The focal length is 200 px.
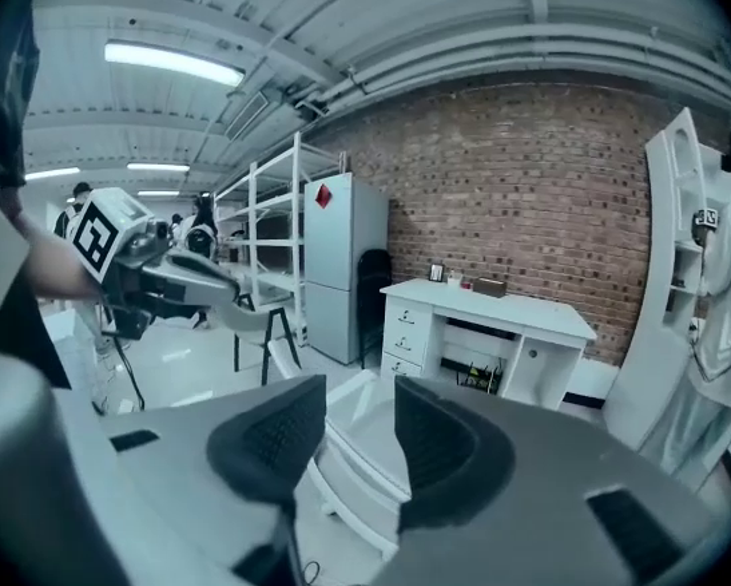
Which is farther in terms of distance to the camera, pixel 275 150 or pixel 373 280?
pixel 275 150

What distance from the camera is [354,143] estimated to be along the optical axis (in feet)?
5.86

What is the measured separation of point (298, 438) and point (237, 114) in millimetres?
3543

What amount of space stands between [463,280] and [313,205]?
1.31m

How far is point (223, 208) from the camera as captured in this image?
3066 millimetres

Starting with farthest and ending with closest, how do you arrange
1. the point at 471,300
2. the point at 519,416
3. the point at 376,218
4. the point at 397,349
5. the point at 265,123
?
the point at 265,123, the point at 376,218, the point at 397,349, the point at 471,300, the point at 519,416

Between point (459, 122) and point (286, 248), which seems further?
point (286, 248)

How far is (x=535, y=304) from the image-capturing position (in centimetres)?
105.8

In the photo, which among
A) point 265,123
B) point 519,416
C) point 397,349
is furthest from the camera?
point 265,123

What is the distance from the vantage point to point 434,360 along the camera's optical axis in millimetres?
1457

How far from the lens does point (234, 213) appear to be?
2.46 metres

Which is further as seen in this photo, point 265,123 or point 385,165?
point 265,123

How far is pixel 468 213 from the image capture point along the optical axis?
1358 mm

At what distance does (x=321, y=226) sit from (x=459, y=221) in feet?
3.48

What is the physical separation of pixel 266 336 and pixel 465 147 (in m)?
1.93

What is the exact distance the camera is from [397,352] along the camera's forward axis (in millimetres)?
1346

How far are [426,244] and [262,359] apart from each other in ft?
5.59

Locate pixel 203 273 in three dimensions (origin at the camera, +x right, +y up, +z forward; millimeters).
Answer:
(-177, 19, 184)

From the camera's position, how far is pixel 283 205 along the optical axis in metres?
1.91

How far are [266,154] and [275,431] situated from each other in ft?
12.24

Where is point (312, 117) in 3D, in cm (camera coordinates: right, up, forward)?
(-62.1, 206.3, 183.6)

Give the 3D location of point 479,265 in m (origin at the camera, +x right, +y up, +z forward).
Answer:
(0.857, 0.199, 1.397)

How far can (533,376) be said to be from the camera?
46.15 inches
